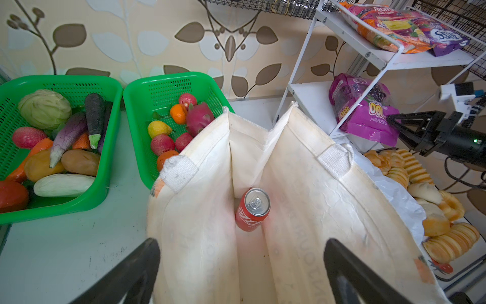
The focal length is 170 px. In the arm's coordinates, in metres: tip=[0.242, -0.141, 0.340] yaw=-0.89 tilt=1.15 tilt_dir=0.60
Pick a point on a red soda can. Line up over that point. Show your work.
Red soda can: pixel (254, 208)
Spot straight below the gripper: (214, 281)
Offset right in the image ≈ 0.064 m
Offset up in the image ≈ 0.108 m
Image right, in the arm's axes = (cos(yaw), sin(yaw)) = (cos(-0.89), sin(-0.89)) = (0.629, -0.777)
Image up, in the arm's axes = (-sin(yaw), cos(yaw)) = (0.777, 0.629)
Move = offset right × image right + offset up × image up = 0.064 × (0.629, -0.777) + 0.108 × (0.777, 0.629) = (0.124, 0.018) m
New position = tip + move = (0.242, -0.141) + (0.124, 0.018) = (0.366, -0.123) m
Distance to move = √(0.124² + 0.018²) = 0.125 m
Already lined up (within 0.02 m)? 0.125 ≥ 0.02, so no
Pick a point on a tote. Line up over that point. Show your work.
Tote: pixel (221, 264)
Spot straight below the gripper: (214, 281)
Offset right in the image ≈ 0.013 m
Offset up in the image ≈ 0.026 m
Image right, in the arm's axes = (cos(yaw), sin(yaw)) = (cos(-0.89), sin(-0.89)) = (0.629, -0.777)
Image up, in the arm's axes = (-sin(yaw), cos(yaw)) = (0.777, 0.629)
Move = offset right × image right + offset up × image up = 0.013 × (0.629, -0.777) + 0.026 × (0.777, 0.629) = (0.028, 0.006) m
New position = tip + move = (0.242, -0.141) + (0.028, 0.006) = (0.270, -0.135) m
Distance to move = √(0.028² + 0.006²) = 0.029 m
Already lined up (within 0.02 m)? 0.029 ≥ 0.02, so no
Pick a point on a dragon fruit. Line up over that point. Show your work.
Dragon fruit: pixel (200, 117)
Spot straight below the gripper: (214, 281)
Offset right in the image ≈ -0.074 m
Offset up in the image ≈ 0.344 m
Image right, in the arm's axes = (cos(yaw), sin(yaw)) = (cos(-0.89), sin(-0.89)) = (0.629, -0.777)
Image up, in the arm's axes = (-sin(yaw), cos(yaw)) = (0.777, 0.629)
Move = offset right × image right + offset up × image up = -0.074 × (0.629, -0.777) + 0.344 × (0.777, 0.629) = (0.221, 0.274) m
New position = tip + move = (0.242, -0.141) + (0.221, 0.274) = (0.463, 0.133) m
Distance to move = √(0.221² + 0.274²) = 0.352 m
Already lined up (within 0.02 m)? 0.352 ≥ 0.02, so no
